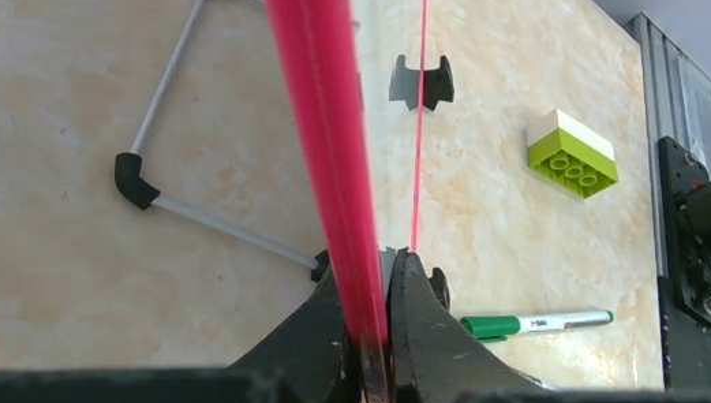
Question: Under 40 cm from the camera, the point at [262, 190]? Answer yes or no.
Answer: Yes.

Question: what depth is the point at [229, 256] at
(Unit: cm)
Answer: 27

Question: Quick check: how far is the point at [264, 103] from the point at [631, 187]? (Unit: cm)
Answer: 35

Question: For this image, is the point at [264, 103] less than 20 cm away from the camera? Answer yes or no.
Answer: No.

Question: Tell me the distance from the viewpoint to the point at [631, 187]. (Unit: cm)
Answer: 51

